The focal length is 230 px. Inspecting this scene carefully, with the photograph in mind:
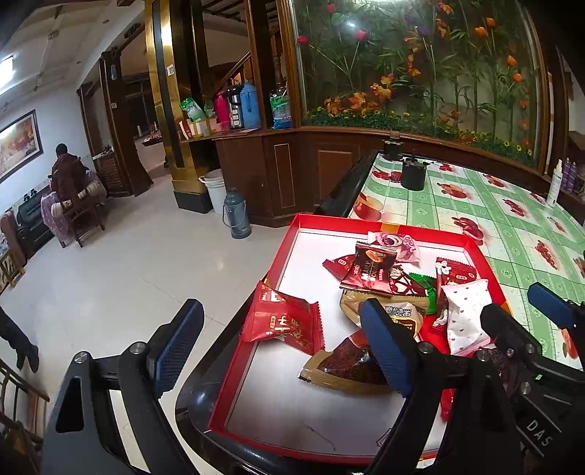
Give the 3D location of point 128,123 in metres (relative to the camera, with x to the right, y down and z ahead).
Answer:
(-2.413, -1.830, 2.608)

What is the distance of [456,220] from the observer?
12.67 inches

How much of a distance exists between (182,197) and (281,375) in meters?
2.332

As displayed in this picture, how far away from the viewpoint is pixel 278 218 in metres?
1.710

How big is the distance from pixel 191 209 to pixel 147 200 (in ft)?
3.757

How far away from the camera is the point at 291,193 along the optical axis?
5.366ft

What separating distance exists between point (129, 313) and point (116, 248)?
101.3 cm

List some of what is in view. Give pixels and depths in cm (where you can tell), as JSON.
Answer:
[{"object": "green fruit-print tablecloth", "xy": [494, 219]}, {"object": "red tray", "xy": [282, 256], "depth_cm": 24.0}]

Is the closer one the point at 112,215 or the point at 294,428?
the point at 294,428

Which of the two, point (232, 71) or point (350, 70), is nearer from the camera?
point (350, 70)

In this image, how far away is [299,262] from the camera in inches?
10.17

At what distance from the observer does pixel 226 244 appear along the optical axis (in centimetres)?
165.6

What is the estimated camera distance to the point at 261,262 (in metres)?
1.450

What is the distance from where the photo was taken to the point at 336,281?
0.228 meters

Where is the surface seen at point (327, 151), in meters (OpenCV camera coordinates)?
(0.300, -0.573, 1.378)

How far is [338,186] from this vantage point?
47.5 cm

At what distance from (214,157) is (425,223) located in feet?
6.766

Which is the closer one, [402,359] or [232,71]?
[402,359]
